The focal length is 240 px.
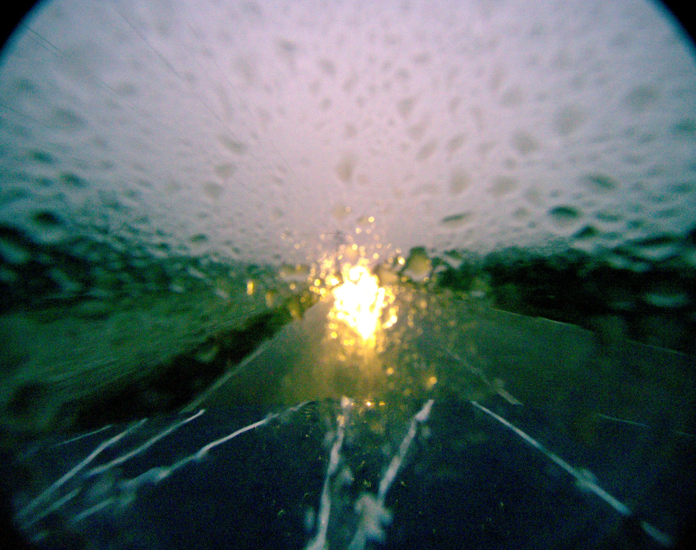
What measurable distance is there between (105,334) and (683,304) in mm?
37610

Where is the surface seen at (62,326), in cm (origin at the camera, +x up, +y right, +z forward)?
(-473, -2804, 2388)

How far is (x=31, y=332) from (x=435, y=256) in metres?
50.0

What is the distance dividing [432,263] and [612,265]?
80.3 feet

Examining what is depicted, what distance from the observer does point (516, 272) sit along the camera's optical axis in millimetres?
26505

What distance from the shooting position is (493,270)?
104 feet

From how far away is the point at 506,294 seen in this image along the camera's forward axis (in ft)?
78.4

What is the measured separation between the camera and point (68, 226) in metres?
49.3

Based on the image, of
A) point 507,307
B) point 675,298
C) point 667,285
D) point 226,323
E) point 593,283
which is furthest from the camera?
point 226,323

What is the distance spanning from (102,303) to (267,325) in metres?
52.9

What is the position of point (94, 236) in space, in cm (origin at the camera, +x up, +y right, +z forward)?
(927, -5689, 5466)

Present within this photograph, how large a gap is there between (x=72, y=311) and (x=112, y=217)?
29562mm

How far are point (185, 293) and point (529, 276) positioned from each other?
70890mm

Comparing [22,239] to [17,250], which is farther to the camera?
[22,239]

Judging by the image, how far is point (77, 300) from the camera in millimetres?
46283

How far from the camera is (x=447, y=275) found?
44.3 metres

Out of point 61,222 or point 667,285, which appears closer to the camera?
point 667,285

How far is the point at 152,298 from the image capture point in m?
51.3

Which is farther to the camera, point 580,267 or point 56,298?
point 56,298

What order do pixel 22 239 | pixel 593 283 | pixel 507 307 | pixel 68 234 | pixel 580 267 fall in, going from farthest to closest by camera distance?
pixel 68 234
pixel 22 239
pixel 580 267
pixel 593 283
pixel 507 307

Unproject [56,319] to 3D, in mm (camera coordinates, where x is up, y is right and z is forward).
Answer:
(-4710, -32789, 27401)

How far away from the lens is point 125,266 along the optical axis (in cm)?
5563

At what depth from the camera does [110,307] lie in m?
37.7
